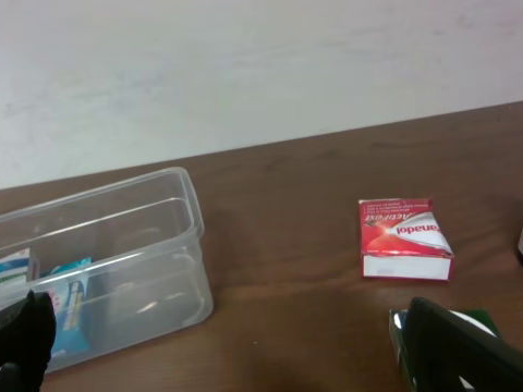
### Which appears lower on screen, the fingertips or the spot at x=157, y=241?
the fingertips

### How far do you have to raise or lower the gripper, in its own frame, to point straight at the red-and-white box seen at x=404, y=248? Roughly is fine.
9 cm down

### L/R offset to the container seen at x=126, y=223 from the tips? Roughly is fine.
11 cm left

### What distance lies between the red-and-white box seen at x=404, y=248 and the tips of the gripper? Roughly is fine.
25 cm

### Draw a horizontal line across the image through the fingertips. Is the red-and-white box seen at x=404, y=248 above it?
yes

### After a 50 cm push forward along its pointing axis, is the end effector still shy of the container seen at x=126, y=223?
no

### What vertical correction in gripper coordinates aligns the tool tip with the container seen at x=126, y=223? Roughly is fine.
11 cm down

